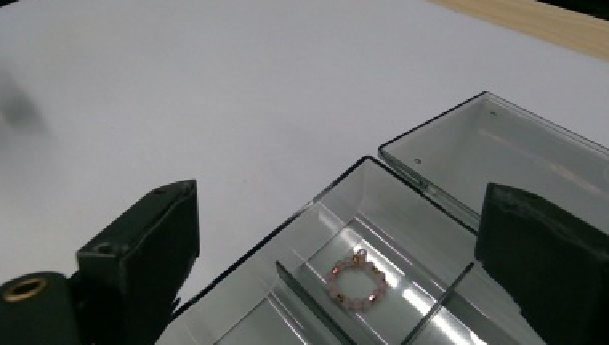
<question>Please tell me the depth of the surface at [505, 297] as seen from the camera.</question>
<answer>Roughly 15.7 cm</answer>
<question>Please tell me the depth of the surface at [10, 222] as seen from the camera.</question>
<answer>Roughly 21.7 cm</answer>
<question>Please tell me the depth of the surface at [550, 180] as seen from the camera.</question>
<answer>Roughly 19.2 cm</answer>
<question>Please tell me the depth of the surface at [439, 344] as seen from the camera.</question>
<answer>Roughly 15.0 cm</answer>
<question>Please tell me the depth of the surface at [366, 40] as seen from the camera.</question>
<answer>Roughly 28.5 cm</answer>
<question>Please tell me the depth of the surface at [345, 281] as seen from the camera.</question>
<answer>Roughly 17.0 cm</answer>
